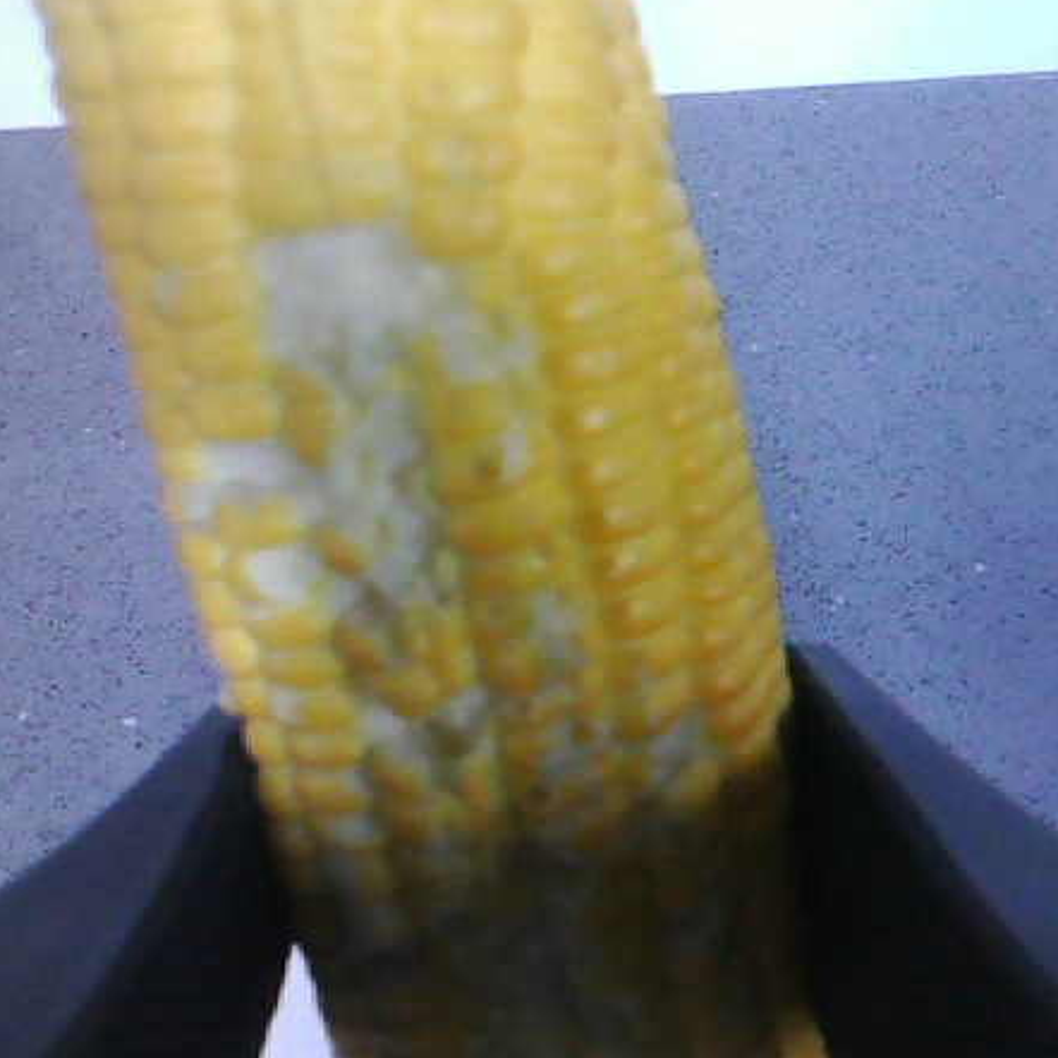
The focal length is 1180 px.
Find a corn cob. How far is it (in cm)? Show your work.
Position in the image: (417, 307)
Endpoints: (178, 547), (735, 403)
Size in the image = sqrt((735 - 178)^2 + (547 - 403)^2) = 575 px
Actual size ≈ 4.5 cm
Depth = focal length * actual size / size in the image = 1180 * 4.5 / 575 = 9.2 cm
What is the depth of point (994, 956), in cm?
7.2
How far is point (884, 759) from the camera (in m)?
0.095
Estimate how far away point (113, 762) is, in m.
0.420
